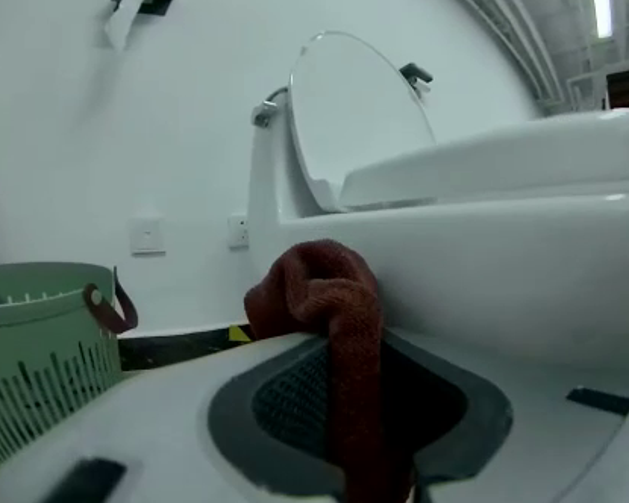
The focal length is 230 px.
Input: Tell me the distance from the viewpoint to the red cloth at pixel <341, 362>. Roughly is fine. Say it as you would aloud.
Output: Four inches.
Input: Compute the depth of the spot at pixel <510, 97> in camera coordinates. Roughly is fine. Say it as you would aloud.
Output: Sixty-two inches.
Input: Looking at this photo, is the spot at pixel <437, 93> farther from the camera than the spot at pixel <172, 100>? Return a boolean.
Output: True
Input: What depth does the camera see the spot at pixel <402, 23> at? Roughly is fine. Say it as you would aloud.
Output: Thirty-two inches.
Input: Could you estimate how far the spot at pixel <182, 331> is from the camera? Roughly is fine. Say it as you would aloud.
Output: Twenty-four inches.
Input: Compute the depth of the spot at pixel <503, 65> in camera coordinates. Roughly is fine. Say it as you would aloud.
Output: Sixty inches.
